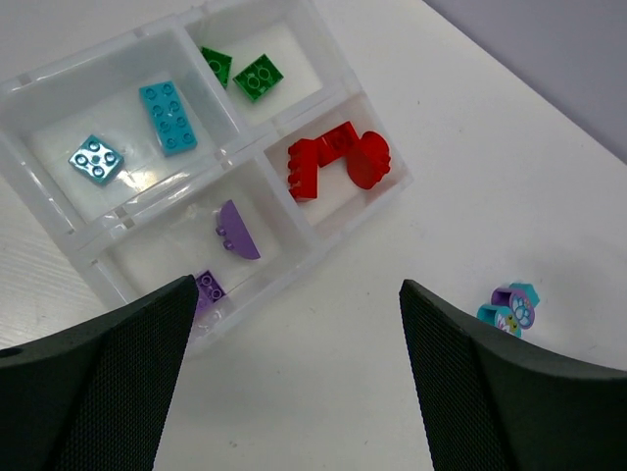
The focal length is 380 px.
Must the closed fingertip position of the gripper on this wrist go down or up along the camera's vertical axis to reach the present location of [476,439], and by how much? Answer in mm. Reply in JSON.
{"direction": "down", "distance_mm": 25}

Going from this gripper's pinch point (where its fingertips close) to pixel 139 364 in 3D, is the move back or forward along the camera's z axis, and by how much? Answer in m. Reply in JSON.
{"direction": "back", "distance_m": 0.047}

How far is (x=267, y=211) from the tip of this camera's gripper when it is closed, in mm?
241

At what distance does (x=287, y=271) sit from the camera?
0.341m

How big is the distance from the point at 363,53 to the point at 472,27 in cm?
20.2

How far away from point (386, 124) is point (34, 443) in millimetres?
490

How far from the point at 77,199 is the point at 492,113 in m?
0.565

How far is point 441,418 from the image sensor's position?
0.337 ft

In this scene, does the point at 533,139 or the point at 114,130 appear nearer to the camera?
the point at 114,130

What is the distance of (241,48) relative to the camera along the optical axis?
0.416 meters

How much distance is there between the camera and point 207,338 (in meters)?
0.311

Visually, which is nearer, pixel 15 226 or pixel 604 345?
pixel 15 226

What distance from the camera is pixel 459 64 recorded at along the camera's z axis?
0.559 m

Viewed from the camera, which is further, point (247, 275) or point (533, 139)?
point (533, 139)

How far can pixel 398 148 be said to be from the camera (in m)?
0.503

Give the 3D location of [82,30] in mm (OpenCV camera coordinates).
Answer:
(-215, -194, 355)

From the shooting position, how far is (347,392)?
0.452 meters

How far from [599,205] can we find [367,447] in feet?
1.963

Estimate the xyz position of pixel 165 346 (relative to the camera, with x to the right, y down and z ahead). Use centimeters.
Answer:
(-4.6, 3.4, 11.9)

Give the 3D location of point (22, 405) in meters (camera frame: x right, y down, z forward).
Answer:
(-0.047, 0.027, 0.062)

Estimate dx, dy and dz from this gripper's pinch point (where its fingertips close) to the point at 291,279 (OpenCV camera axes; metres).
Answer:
(-0.013, 0.019, 0.193)

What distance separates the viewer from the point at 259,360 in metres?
0.410

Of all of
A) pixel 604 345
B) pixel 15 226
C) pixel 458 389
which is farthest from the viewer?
pixel 604 345

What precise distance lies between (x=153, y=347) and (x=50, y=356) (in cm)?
4.0

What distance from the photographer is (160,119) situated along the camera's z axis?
35.7 centimetres

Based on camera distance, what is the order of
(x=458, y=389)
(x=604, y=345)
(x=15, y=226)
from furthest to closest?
(x=604, y=345) → (x=15, y=226) → (x=458, y=389)

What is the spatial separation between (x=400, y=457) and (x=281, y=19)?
1.794 ft
